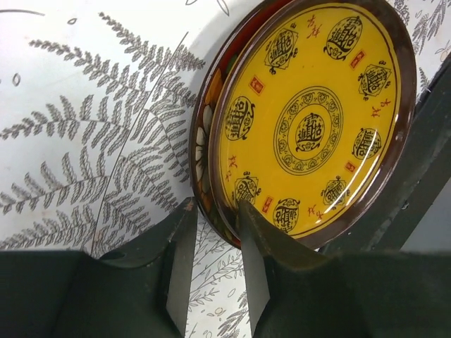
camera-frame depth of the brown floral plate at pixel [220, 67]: 4.7 inches
